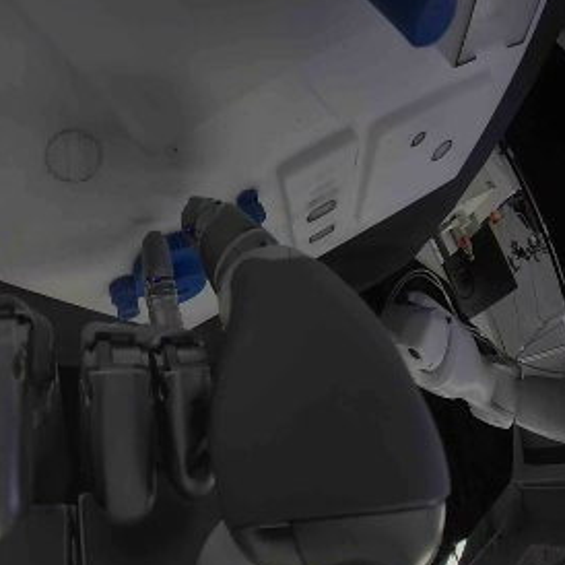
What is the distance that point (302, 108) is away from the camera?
0.422ft

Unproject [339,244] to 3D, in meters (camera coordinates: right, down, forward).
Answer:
(0.065, -0.034, 0.316)

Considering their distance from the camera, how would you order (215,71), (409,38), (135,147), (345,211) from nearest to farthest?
(409,38), (215,71), (135,147), (345,211)

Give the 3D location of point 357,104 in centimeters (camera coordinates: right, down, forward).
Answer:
(4.5, -7.9, 14.3)

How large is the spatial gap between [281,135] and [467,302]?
1.732 metres

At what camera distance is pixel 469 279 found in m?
1.481

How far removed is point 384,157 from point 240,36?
144 mm

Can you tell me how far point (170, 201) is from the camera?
13.6cm

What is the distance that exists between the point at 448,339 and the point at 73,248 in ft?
1.559

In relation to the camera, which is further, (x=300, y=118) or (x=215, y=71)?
(x=300, y=118)

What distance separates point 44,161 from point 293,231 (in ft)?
0.573

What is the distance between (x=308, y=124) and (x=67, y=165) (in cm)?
11.7

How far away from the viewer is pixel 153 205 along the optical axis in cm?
13.1

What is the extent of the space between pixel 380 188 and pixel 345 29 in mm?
158

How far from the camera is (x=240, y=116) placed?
0.378 feet

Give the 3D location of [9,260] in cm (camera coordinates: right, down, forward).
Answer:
(-14.0, -1.1, 9.7)

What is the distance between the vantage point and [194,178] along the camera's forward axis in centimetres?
13.2

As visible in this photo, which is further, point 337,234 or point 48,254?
point 337,234

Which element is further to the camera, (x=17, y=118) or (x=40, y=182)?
(x=40, y=182)

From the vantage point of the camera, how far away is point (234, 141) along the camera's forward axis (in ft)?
0.413

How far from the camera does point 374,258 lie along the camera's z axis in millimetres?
470

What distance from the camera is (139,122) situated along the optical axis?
78 mm

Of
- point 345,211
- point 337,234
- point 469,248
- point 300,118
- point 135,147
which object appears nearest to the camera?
point 135,147
